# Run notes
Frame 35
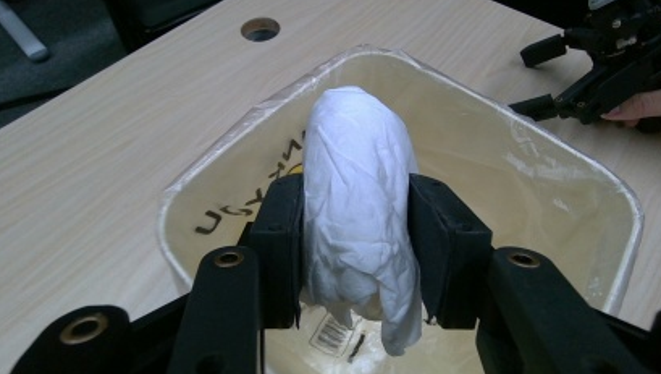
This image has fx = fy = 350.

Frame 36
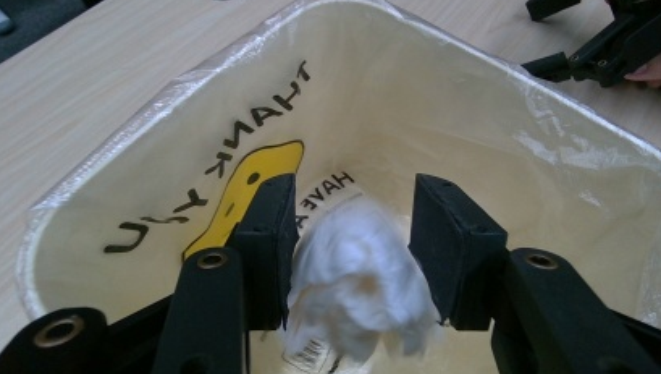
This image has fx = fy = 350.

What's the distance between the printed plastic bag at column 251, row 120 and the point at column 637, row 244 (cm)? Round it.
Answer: 15
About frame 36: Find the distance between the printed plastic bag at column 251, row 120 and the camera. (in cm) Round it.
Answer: 16
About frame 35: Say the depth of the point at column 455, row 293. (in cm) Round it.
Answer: 8
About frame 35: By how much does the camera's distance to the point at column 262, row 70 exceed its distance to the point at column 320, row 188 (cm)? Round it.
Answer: 31
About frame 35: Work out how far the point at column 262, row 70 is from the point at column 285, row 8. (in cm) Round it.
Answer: 13
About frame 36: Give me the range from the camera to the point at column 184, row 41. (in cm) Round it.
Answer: 34
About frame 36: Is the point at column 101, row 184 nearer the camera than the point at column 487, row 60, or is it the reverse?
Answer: point at column 101, row 184
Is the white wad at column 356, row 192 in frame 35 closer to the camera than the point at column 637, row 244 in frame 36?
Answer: Yes
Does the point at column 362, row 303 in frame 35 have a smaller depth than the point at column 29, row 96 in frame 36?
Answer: Yes
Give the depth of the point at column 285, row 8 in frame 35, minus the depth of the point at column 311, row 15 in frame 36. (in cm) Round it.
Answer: 33
